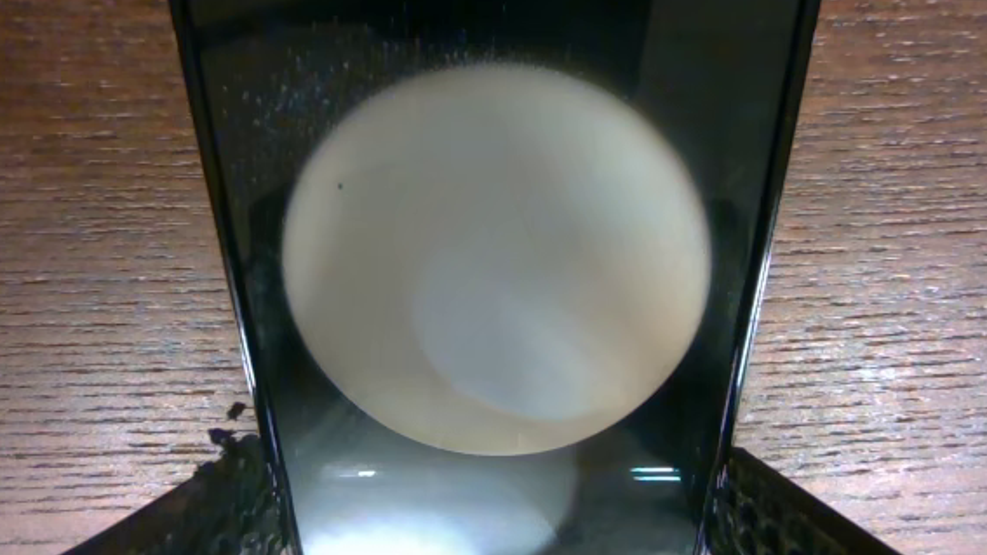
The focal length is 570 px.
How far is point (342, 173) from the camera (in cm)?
6.6
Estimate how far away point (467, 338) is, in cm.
7.4
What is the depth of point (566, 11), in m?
0.061
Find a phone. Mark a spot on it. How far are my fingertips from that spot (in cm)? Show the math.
Where the fingertips would meet: at (501, 474), depth ~ 9.5 cm
Phone: at (678, 32), depth ~ 6.2 cm
Forward = object depth - fingertip depth = 6.2 - 9.5 = -3.3 cm
Right of the fingertips ~ 2.0 cm
Down from the fingertips ~ -6.1 cm
Distance = sqrt(forward**2 + right**2 + down**2) = sqrt((-3.3)**2 + 2.0**2 + (-6.1)**2) = 7.2 cm
